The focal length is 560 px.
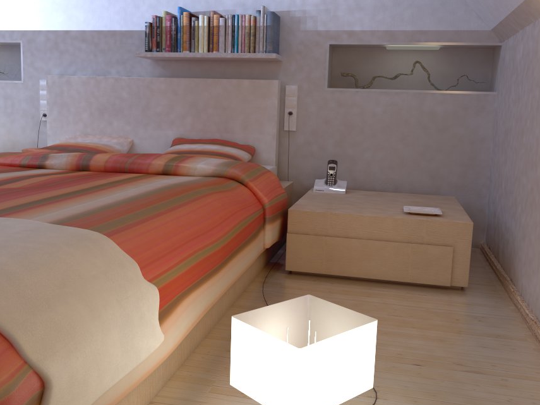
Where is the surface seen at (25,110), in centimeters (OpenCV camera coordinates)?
(-178, -67, 403)

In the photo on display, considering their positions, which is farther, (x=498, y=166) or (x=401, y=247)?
(x=498, y=166)

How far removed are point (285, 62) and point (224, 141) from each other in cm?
64

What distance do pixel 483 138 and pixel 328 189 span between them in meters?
0.98

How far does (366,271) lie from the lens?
2.70 meters

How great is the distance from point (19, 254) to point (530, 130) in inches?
85.2

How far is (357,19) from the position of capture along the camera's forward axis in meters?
3.43

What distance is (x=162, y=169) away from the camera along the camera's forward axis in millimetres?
2665

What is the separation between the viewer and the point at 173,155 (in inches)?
112

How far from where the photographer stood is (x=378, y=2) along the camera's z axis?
3.39 meters

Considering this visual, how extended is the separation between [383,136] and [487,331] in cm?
163

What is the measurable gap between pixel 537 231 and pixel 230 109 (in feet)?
6.61

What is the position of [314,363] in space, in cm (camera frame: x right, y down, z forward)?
(9, 34, 118)

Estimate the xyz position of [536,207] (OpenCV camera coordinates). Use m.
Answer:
(1.08, 0.02, 2.29)

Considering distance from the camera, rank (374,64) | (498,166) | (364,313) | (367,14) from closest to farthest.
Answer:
(364,313)
(498,166)
(367,14)
(374,64)

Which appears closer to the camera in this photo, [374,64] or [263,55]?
[263,55]

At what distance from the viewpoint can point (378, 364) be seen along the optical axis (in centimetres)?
184

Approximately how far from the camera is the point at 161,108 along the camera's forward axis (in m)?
3.69

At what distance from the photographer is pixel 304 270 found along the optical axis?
9.07 ft

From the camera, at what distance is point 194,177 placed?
260 centimetres

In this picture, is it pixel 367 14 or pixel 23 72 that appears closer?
pixel 367 14

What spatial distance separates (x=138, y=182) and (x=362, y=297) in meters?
1.09

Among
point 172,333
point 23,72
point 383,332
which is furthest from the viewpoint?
point 23,72
